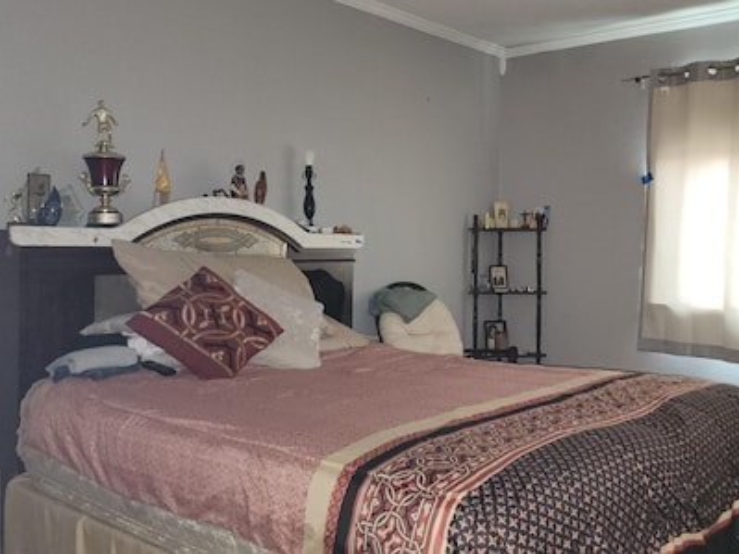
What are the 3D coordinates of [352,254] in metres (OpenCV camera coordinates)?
(-0.08, -0.11, 3.99)

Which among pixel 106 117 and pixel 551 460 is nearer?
pixel 551 460

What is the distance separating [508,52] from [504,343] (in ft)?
6.12

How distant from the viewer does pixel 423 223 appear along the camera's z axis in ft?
15.2

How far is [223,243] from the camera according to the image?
3382 mm

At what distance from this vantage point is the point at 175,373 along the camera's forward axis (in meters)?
2.74

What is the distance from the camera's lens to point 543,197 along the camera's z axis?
16.0ft

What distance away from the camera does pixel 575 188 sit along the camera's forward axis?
4725 millimetres

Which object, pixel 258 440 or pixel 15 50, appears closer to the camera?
pixel 258 440

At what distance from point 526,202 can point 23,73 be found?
3.03 m

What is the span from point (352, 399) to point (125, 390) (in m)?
0.71

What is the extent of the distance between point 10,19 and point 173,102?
0.68 m

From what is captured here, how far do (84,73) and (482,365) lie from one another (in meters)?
1.88

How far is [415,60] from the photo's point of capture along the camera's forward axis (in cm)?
453

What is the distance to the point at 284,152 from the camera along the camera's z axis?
3.84m

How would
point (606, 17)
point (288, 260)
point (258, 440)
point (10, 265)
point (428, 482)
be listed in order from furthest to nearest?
1. point (606, 17)
2. point (288, 260)
3. point (10, 265)
4. point (258, 440)
5. point (428, 482)

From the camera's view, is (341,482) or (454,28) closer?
(341,482)

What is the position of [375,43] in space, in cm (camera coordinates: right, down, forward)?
(3, -126, 428)

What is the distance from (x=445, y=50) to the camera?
4.71 m

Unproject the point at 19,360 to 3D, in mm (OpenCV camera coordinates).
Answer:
(-1169, 280, 2773)

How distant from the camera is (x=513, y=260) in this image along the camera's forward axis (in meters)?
5.04

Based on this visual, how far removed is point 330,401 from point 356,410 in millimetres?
167

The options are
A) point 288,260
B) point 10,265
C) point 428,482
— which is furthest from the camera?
point 288,260
